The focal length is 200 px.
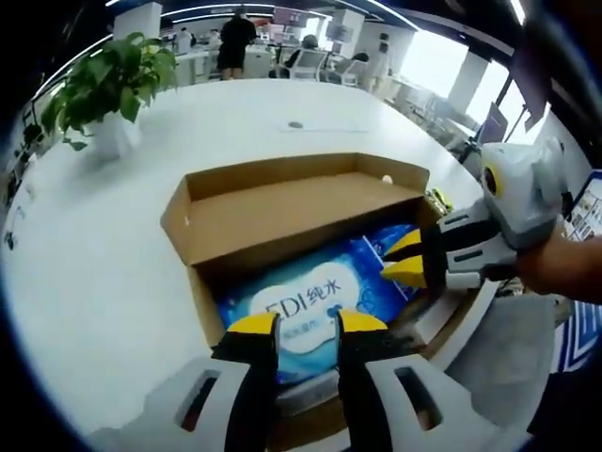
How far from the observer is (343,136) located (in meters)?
0.49

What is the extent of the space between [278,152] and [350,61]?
3.04 m

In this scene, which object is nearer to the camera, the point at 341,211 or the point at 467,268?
the point at 467,268

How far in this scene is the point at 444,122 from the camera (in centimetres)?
180.5

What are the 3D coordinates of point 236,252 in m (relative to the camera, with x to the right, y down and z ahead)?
(-0.055, 0.022, 0.144)

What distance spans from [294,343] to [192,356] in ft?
0.38

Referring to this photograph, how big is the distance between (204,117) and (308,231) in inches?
19.47

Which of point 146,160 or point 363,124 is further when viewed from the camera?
point 363,124

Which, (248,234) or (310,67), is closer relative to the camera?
(248,234)

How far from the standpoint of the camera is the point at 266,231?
0.17m

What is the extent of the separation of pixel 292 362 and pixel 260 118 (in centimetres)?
53.3

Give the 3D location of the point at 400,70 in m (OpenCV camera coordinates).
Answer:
(2.358, -3.957, 3.556)

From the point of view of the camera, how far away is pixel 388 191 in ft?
0.84

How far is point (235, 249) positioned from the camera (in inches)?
5.66

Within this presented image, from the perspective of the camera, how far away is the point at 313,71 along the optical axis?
83.92 inches

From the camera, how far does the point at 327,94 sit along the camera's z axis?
0.74 metres

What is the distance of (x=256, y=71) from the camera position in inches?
86.25

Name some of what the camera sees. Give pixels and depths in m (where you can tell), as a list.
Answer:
- white table (94, 273)
- potted plant (114, 89)
- white label (310, 305): 0.175 m
- open cardboard shoe box (202, 222): 0.183 m
